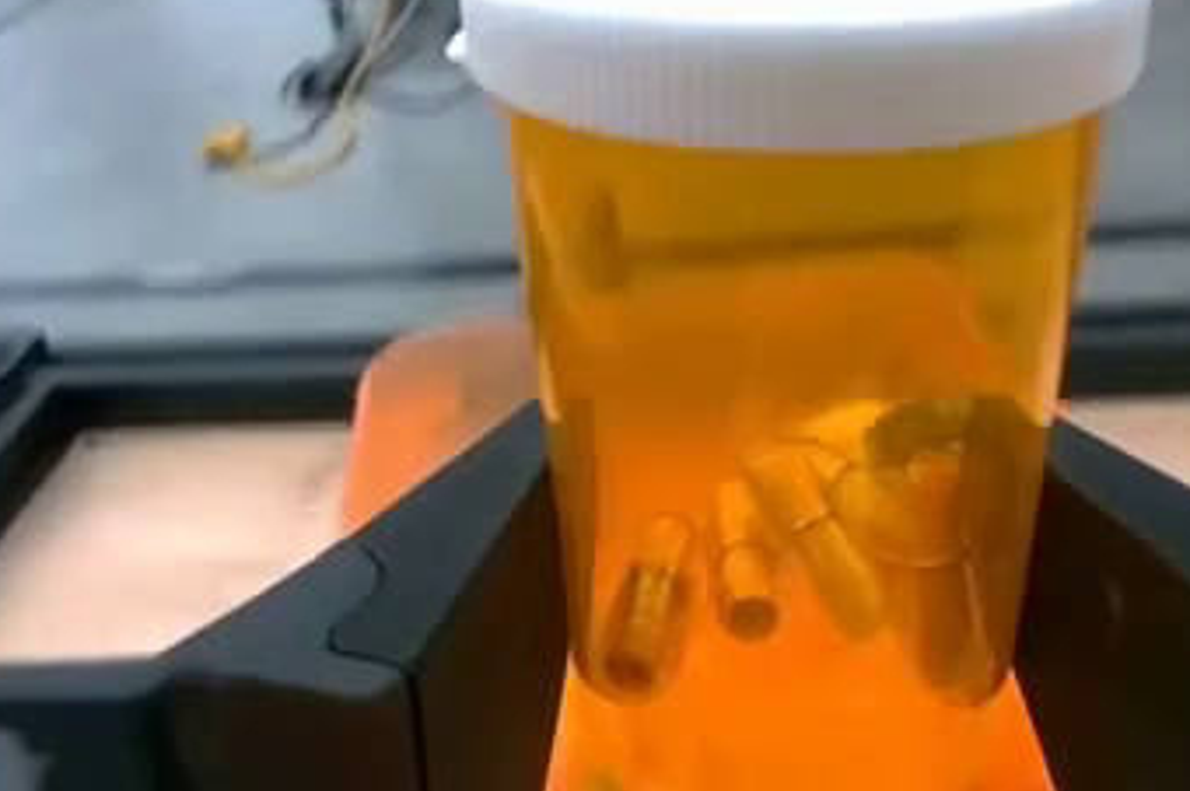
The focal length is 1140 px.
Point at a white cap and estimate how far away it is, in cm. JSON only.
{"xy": [761, 19], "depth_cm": 6.2}
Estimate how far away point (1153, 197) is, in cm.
206.2
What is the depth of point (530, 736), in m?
0.083
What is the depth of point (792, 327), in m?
0.072
